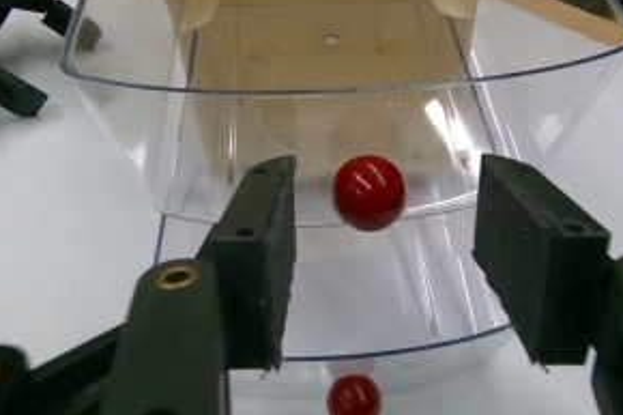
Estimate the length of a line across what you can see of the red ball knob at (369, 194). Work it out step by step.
Actual size ≈ 1.8 cm
Opposite edges: (369, 155), (369, 231)
Apparent size = 231 - 155 = 76 px
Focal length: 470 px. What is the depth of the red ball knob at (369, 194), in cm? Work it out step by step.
Depth = focal length · actual size / apparent size = 470 · 1.8 / 76 = 11.1 cm
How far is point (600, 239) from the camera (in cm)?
6.9
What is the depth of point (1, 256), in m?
0.228
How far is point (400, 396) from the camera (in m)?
0.179
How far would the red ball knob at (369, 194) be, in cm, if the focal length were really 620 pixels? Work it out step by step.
Depth = focal length · actual size / apparent size = 620 · 1.8 / 76 = 14.7 cm
